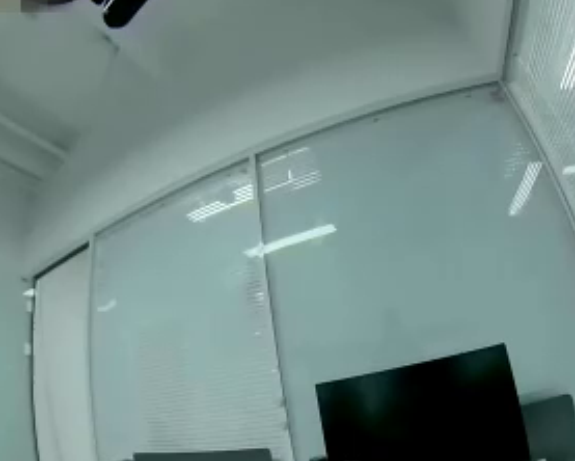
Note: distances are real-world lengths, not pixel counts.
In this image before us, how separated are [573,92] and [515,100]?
1.438 feet

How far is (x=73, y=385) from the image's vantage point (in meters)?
1.66

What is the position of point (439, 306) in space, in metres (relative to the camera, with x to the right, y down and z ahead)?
(0.534, 0.254, 1.001)

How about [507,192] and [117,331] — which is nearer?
[507,192]

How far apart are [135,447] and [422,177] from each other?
1863 mm

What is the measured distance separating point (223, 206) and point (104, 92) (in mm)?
1828

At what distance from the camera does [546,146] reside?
3.347 feet

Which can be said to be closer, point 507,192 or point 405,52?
point 507,192

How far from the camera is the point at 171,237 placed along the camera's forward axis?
5.507 ft

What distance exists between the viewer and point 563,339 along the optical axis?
76.9 cm

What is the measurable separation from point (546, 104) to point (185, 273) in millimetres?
1722

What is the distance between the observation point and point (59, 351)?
5.984 ft

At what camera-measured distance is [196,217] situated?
165.5 centimetres

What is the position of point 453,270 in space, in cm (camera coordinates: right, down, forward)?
(59.6, 12.8, 102.9)

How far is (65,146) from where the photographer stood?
107.61 inches

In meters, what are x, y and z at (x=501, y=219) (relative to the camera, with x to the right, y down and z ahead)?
(0.789, -0.076, 1.027)

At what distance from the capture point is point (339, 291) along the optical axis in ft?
3.87

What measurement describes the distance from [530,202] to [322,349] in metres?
0.99

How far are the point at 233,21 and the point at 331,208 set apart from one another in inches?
68.49

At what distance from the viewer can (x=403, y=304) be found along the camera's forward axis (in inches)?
41.64

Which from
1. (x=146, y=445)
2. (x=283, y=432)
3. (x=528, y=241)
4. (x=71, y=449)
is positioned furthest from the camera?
(x=71, y=449)

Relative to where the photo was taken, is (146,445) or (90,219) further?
(90,219)

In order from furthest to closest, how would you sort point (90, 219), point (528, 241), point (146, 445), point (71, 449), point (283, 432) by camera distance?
point (90, 219) > point (71, 449) > point (146, 445) > point (283, 432) > point (528, 241)
